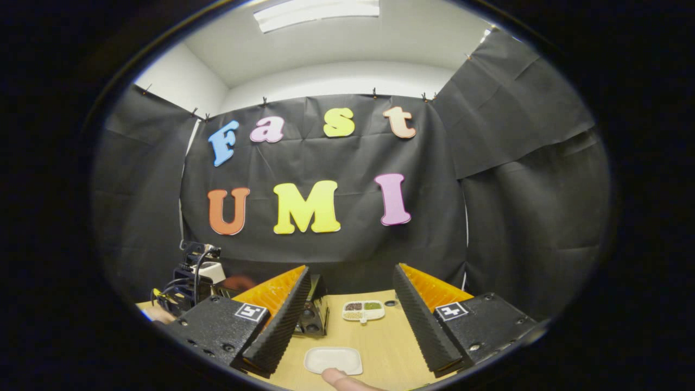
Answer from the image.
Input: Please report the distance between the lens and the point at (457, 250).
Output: 819 mm
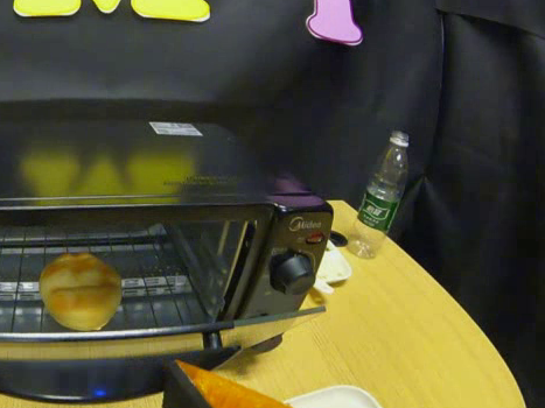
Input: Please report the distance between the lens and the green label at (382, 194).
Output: 549 mm
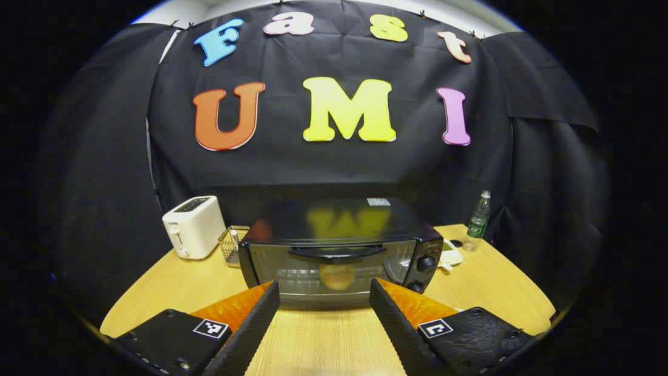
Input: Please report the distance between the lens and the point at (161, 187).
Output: 628 mm
